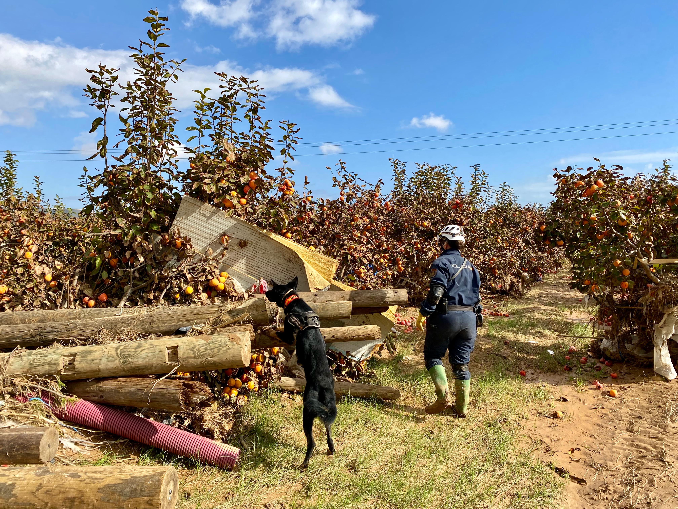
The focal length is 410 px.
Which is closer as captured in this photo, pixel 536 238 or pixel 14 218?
pixel 14 218

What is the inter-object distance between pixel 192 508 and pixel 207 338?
1.11 m

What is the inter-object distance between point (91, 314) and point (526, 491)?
403cm

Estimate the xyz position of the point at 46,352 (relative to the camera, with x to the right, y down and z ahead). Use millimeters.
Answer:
(-2310, 774, 3236)

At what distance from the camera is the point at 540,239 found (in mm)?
6727

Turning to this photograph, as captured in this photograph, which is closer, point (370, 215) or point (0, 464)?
point (0, 464)

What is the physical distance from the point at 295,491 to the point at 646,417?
12.3 ft

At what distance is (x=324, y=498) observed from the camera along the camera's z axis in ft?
9.59

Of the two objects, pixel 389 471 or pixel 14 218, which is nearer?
pixel 389 471

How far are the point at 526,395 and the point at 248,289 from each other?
3.53 meters

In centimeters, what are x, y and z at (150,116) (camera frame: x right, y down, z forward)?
(-197, -143, 428)

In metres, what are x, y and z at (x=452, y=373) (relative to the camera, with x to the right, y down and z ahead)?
(1.31, 1.37, 4.71)

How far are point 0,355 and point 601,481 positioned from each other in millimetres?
4934

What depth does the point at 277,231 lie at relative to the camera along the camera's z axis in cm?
494

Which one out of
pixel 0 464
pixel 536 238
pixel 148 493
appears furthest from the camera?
pixel 536 238

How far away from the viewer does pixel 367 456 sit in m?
3.44

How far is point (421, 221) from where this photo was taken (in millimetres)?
8789

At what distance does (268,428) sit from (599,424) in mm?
3420

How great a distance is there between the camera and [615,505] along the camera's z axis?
9.94 feet

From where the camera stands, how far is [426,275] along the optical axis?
8.99 m

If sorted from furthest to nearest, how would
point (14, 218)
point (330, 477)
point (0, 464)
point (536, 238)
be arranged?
point (536, 238) → point (14, 218) → point (330, 477) → point (0, 464)

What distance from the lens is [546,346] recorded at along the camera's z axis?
277 inches

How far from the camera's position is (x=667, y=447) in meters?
3.67
